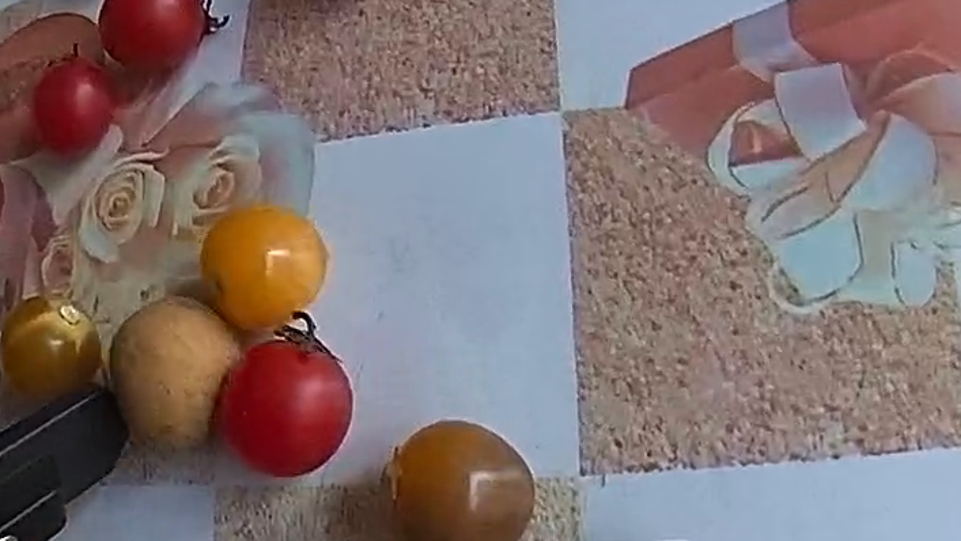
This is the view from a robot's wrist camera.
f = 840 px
(1) Please say whether the yellow tomato at (x=267, y=258) is too wide for gripper fingers that open to 39 millimeters.
Solution: no
(2) Keeping the camera still, which direction would the yellow tomato at (x=267, y=258) have to move to be centred left-to-right in the image? Answer left or right.
Solution: right
